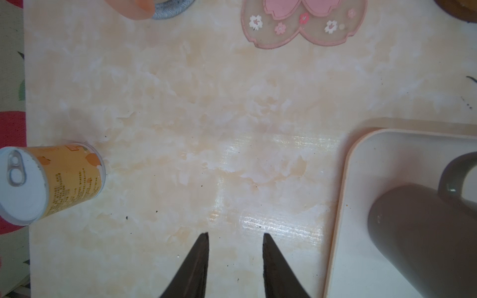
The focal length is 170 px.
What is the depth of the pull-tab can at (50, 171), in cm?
16.7
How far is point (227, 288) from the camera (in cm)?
20.5
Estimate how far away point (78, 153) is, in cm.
19.8
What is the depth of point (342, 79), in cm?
16.8
